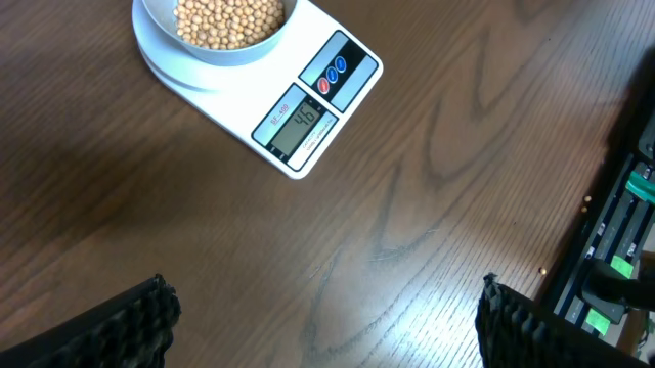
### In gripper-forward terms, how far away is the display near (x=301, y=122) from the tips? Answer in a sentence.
Depth-wise, along the approach, the display near (x=301, y=122) lies in front of the fingers by 235 mm.

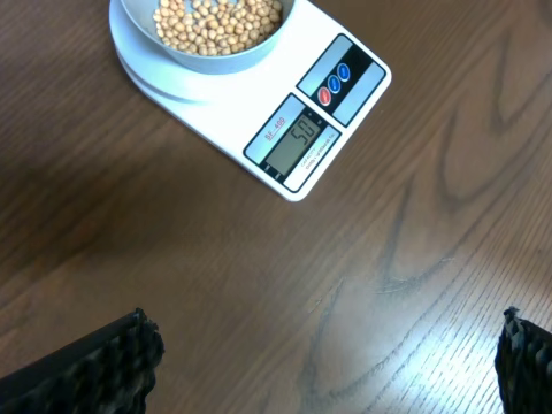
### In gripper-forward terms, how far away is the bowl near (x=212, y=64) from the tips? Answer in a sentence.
Depth-wise, along the approach, the bowl near (x=212, y=64) lies in front of the fingers by 204 mm.

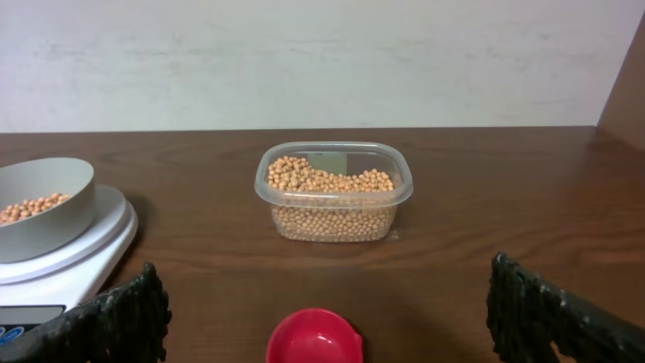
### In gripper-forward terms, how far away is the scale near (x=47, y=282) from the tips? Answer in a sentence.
Depth-wise, along the approach, the scale near (x=47, y=282) lies in front of the fingers by 143 mm.

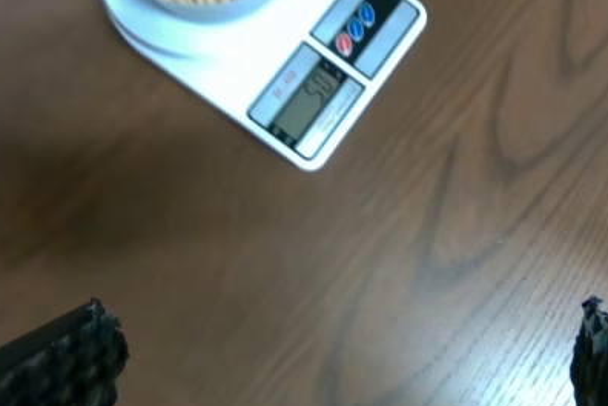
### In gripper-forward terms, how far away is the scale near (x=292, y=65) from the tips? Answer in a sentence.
Depth-wise, along the approach, the scale near (x=292, y=65) lies in front of the fingers by 271 mm.

